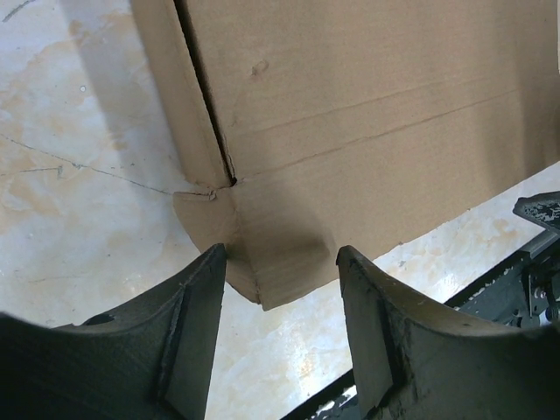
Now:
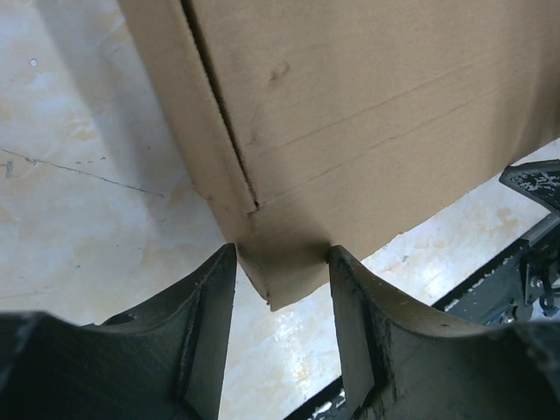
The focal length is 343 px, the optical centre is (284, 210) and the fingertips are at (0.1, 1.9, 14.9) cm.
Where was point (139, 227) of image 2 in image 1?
[160, 224]
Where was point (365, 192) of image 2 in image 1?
[347, 188]
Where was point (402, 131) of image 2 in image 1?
[376, 132]
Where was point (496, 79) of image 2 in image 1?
[468, 98]
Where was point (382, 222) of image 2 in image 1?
[374, 224]
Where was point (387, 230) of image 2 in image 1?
[381, 234]
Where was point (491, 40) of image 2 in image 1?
[461, 63]
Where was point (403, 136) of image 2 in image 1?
[378, 137]
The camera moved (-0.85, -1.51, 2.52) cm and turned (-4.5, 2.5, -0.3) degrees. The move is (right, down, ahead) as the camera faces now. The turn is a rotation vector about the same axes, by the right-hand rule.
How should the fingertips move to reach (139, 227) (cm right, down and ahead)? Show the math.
Match in image 1: (160, 224)
Lens distortion: small
With the camera's turn undone = (160, 224) rotated by (4.5, -2.5, 0.3) degrees = (143, 196)
Parallax in y = 196 - 227 = -31 px
Pixels from centre = 196 - 210 = -14 px
Depth = (focal length * move down - pixels from centre * move ahead) / parallax = (343 * (-1.51) - (-14) * 2.52) / (-31) = (-517.93 - (-35.28)) / (-31) = -482.65 / (-31) = 15.6 cm
Right of the camera = (x - centre x) * depth / focal length = (139 - 284) * 15.6 / 343 = -6.6 cm
Down from the camera = (y - centre y) * depth / focal length = (227 - 210) * 15.6 / 343 = 0.8 cm
From the fingertips = (right, down, depth) - fingertips = (-6.6, 0.8, 15.6) - (0.1, 1.9, 14.9) = (-6.7, -1.1, 0.7) cm
Is that point where the fingertips would close? no
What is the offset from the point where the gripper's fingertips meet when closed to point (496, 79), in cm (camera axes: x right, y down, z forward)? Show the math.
Match in image 1: (468, 98)
Lens distortion: small
With the camera's turn undone = (468, 98) rotated by (4.5, -2.5, 0.3) degrees = (455, 71)
Parallax in x = 455 - 496 = -41 px
Pixels from centre = 455 - 284 = 171 px
Depth = (focal length * move right - pixels from centre * move ahead) / parallax = (343 * (-0.85) - 171 * 2.52) / (-41) = (-291.55 - 430.92) / (-41) = -722.47 / (-41) = 17.6 cm
Right of the camera = (x - centre x) * depth / focal length = (496 - 284) * 17.6 / 343 = 10.9 cm
Down from the camera = (y - centre y) * depth / focal length = (79 - 210) * 17.6 / 343 = -6.7 cm
From the fingertips = (right, down, depth) - fingertips = (10.9, -6.7, 17.6) - (0.1, 1.9, 14.9) = (10.8, -8.6, 2.7) cm
Is that point where the fingertips would close? no
